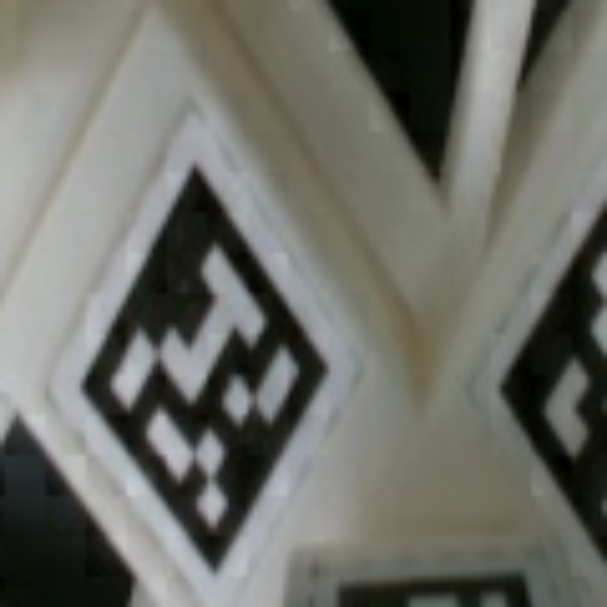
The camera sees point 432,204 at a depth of 3.8 in.
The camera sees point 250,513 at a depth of 3.7 in.
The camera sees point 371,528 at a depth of 3.7 in.
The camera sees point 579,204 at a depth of 3.4 in.
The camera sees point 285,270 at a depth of 3.5 in.
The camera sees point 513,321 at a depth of 3.5 in.
